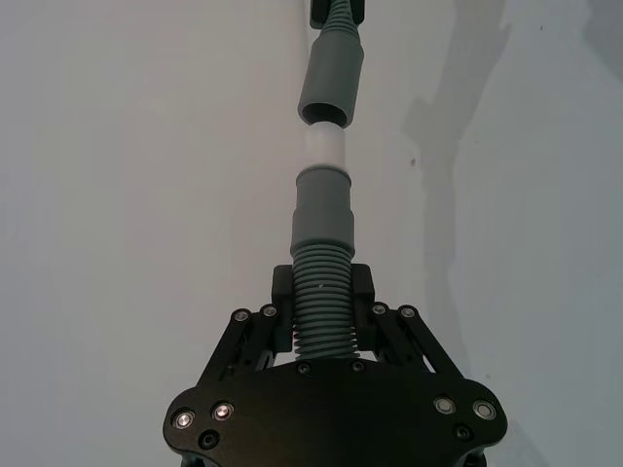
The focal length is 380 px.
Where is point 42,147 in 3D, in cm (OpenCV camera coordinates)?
(-28.0, -9.2, 39.6)

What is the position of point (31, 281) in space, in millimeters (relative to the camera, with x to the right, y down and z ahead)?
(-267, 45, 363)

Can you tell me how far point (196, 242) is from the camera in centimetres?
37.2

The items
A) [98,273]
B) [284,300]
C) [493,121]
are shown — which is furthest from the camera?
[98,273]

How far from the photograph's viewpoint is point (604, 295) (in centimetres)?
14.2

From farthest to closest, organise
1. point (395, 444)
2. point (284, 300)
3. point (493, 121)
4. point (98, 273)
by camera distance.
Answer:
point (98, 273)
point (493, 121)
point (284, 300)
point (395, 444)

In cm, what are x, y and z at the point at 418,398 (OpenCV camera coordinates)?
(2.9, 4.4, 10.3)

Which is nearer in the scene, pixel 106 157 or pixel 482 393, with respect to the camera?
pixel 482 393

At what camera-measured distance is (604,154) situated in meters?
0.154

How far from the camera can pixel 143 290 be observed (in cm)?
35.3

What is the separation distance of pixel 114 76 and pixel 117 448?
358 mm

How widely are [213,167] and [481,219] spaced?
0.856 ft

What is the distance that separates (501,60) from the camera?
21.3 cm

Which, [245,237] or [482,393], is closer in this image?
[482,393]

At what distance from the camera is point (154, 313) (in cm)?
34.7

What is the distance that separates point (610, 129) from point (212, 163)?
312mm

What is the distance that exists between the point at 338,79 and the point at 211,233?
0.774 ft

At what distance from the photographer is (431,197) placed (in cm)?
23.5

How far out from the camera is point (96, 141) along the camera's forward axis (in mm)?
394

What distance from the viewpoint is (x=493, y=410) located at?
10.0cm

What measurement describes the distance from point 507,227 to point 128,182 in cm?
34.8

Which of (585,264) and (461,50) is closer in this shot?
(585,264)

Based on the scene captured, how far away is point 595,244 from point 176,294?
0.322m
